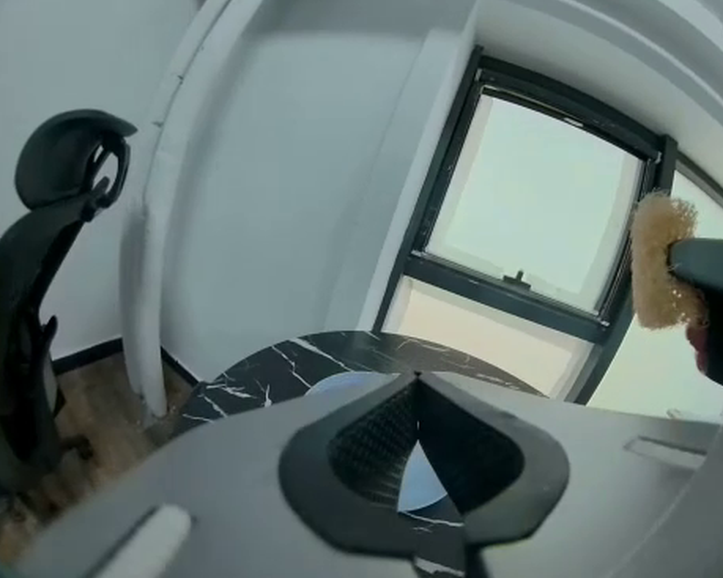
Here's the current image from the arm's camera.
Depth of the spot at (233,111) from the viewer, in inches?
27.1 in
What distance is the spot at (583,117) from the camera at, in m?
0.499 m
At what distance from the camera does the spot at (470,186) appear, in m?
0.793 m
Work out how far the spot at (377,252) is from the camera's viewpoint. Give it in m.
0.591 m
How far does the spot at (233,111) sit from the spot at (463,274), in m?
1.032 m
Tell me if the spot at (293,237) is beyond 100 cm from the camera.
no
